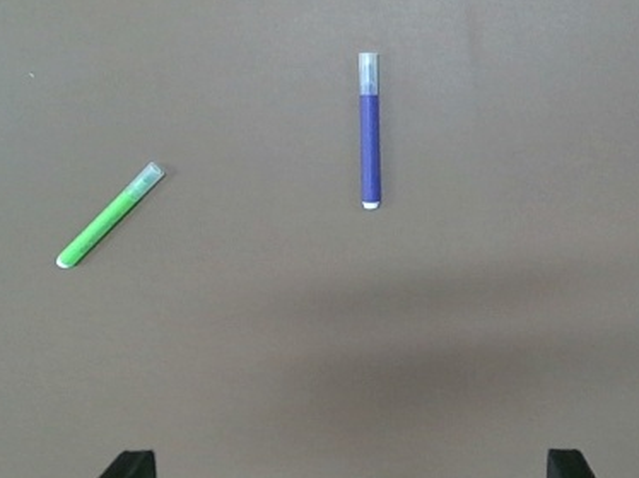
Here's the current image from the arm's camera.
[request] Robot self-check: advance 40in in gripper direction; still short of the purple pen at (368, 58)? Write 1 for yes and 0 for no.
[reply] 0
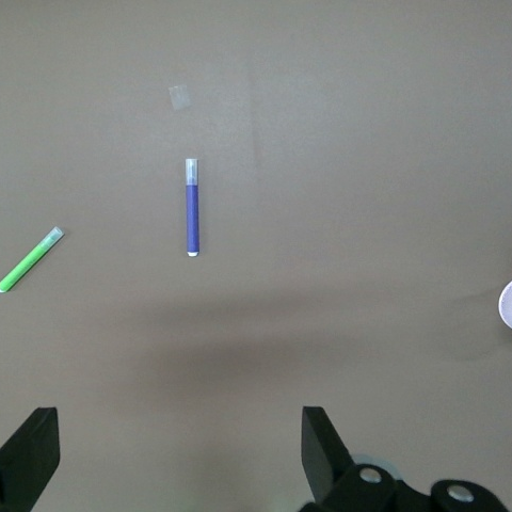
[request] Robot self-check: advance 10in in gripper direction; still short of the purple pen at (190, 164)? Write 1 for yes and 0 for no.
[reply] 1
